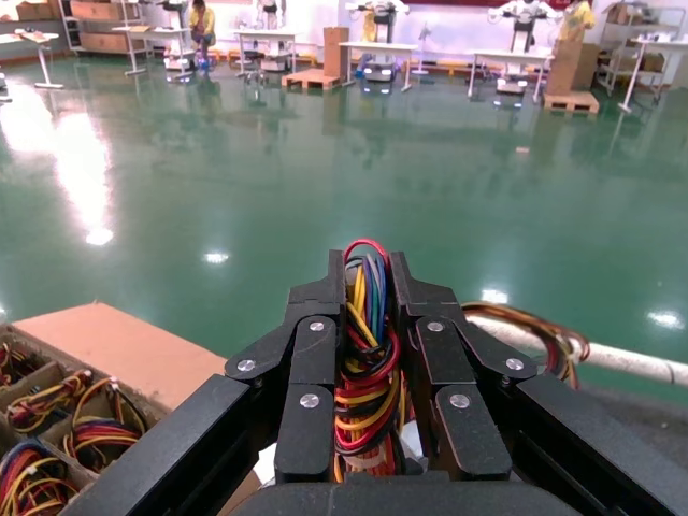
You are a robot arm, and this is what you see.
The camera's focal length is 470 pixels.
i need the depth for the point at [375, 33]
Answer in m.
6.749 m

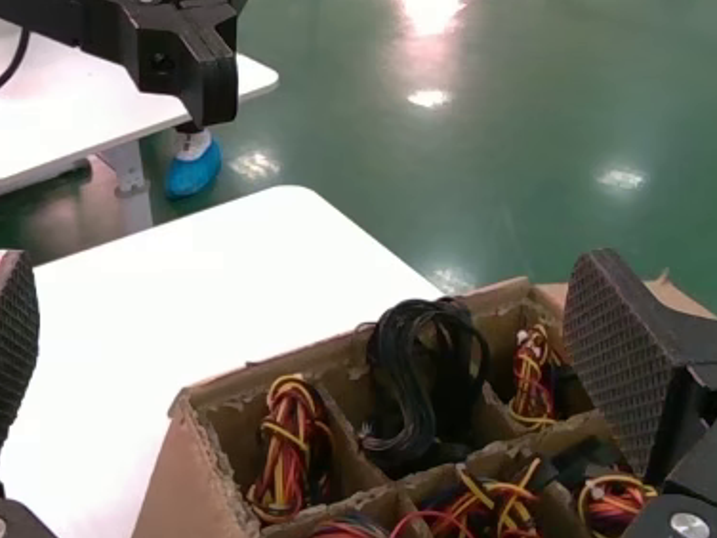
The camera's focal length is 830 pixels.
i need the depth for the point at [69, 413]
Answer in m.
0.810 m

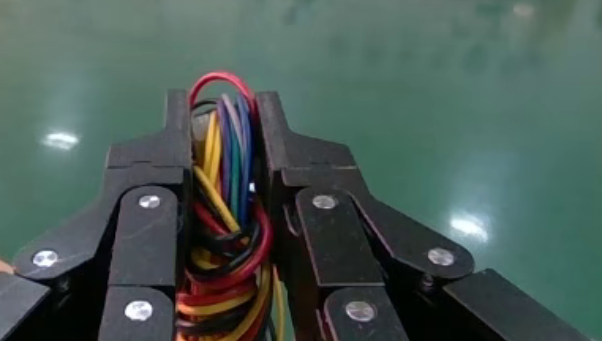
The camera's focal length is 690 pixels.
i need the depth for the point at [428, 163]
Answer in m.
2.796 m

